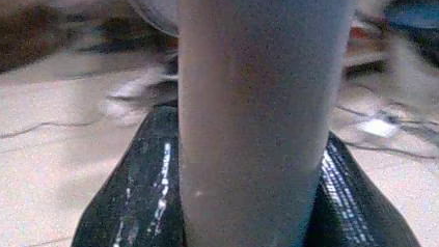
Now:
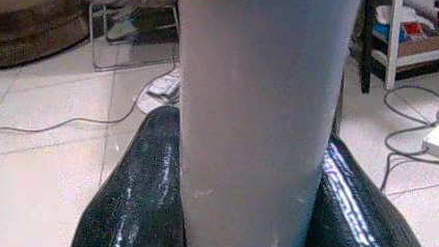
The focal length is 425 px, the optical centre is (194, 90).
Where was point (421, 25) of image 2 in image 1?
[364, 29]
